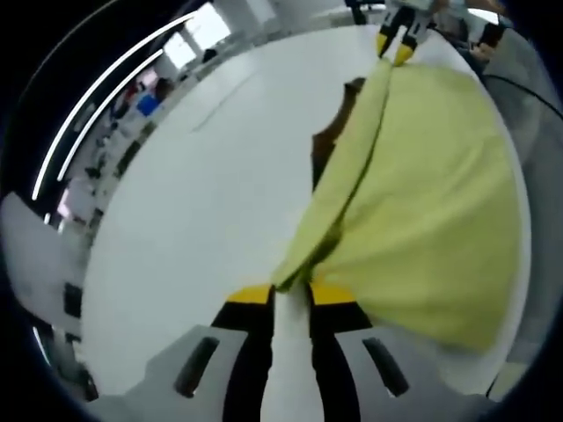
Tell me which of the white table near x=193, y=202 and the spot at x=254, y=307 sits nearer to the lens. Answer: The spot at x=254, y=307.
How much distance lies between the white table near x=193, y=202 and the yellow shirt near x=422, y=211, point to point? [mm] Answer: 262 millimetres.
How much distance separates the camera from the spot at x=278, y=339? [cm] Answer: 11.6 centimetres.
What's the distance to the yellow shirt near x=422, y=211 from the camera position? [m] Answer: 0.113 metres.
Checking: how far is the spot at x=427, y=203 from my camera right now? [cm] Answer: 11.4 centimetres.
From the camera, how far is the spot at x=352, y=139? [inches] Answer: 6.5 inches.
